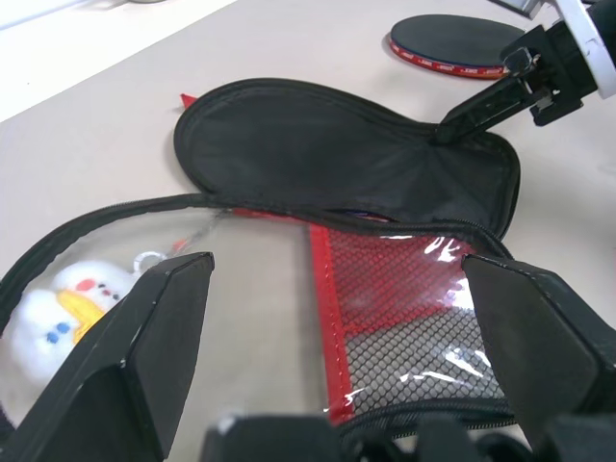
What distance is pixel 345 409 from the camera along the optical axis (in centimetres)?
16.9

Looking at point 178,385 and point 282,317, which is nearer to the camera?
point 178,385

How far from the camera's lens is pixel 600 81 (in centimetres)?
21.0

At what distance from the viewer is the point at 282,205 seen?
0.254 metres

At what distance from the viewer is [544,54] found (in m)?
0.234

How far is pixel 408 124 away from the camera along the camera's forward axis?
1.057 feet

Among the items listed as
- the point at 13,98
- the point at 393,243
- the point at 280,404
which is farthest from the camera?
the point at 13,98

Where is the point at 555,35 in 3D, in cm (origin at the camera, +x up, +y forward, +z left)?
(12.1, 22.7, -15.1)

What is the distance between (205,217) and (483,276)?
19.7 cm

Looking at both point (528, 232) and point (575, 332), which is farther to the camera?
point (528, 232)

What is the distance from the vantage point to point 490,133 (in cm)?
30.0

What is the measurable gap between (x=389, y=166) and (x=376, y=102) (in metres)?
0.110

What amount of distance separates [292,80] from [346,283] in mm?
243

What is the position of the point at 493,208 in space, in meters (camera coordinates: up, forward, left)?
(0.017, 0.257, -0.127)

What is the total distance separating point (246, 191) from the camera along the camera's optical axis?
265 mm

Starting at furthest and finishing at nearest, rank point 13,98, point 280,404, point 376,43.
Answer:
point 376,43 > point 13,98 > point 280,404

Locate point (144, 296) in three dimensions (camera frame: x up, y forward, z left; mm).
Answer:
(-12, 70, 30)

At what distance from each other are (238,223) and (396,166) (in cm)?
12.4

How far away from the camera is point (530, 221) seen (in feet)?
0.835

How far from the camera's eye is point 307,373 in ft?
0.609

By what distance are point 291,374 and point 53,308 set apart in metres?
0.116

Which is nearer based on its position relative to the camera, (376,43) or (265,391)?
(265,391)

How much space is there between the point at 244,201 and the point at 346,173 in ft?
0.253
